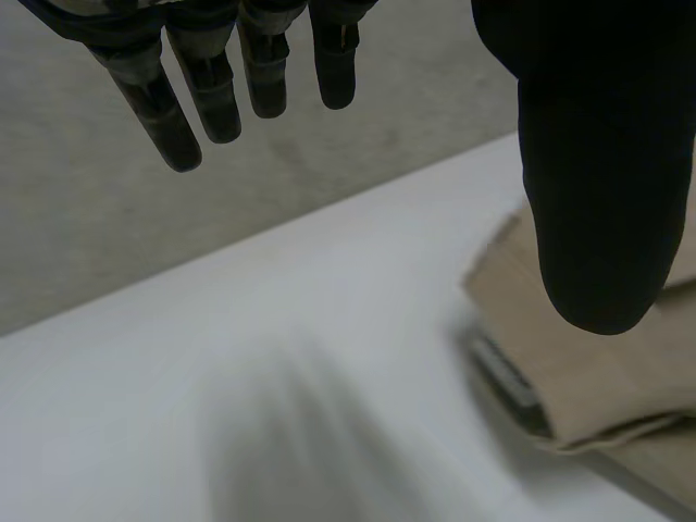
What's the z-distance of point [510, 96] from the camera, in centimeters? approx. 79.8 centimeters
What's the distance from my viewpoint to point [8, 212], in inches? approx. 20.4 inches
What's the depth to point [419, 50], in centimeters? approx. 69.2 centimeters
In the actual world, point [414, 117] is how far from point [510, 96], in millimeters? approx. 217 millimeters
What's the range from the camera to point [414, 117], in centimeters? approx. 72.2 centimeters
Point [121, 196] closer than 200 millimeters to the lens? no
